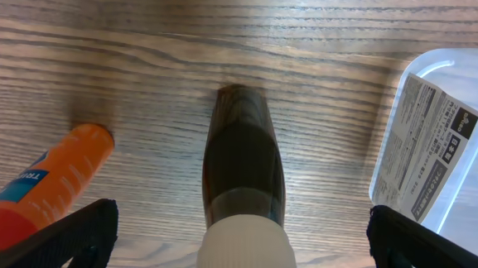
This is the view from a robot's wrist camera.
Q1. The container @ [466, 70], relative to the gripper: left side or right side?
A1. right

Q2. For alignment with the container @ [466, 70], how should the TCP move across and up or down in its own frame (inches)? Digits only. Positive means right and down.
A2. 5.1, -1.2

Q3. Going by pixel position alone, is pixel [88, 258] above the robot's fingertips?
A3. no

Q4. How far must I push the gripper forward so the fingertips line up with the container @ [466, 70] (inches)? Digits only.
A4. 3.2

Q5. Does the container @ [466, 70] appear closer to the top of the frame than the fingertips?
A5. yes

